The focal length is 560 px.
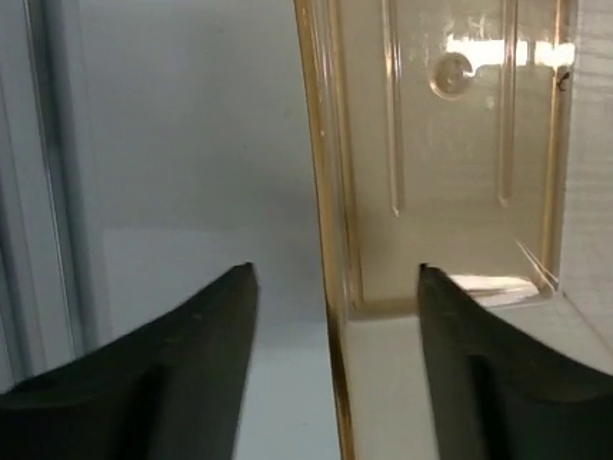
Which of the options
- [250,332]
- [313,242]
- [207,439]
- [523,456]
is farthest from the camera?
[313,242]

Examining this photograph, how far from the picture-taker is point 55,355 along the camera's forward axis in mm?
185

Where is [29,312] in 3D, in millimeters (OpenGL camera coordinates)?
(-84, -25, -179)

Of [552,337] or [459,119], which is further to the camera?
[552,337]

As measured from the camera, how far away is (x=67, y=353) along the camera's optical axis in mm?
185

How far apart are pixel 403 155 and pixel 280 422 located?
10.2cm

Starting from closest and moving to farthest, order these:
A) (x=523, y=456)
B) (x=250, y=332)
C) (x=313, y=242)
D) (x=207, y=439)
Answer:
(x=523, y=456) < (x=207, y=439) < (x=250, y=332) < (x=313, y=242)

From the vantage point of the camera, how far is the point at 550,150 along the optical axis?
0.155m

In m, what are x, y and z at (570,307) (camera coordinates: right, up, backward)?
(0.087, -0.026, -0.177)

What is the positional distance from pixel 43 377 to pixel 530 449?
65mm

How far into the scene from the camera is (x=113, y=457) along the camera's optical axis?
66 millimetres

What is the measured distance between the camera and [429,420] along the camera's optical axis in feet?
0.625

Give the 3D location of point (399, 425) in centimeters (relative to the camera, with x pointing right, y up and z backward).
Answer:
(3.2, -6.7, -19.1)

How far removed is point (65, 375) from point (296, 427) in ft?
0.418

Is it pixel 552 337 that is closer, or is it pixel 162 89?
pixel 162 89

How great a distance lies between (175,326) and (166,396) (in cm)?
2.2

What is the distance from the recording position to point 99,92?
15.0 cm

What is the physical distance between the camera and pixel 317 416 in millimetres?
194

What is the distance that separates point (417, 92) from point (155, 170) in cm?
7.5

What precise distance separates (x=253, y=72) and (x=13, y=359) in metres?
0.121

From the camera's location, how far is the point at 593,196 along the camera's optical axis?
0.528 ft

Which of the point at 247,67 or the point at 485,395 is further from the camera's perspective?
the point at 247,67

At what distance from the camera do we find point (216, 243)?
0.167 meters
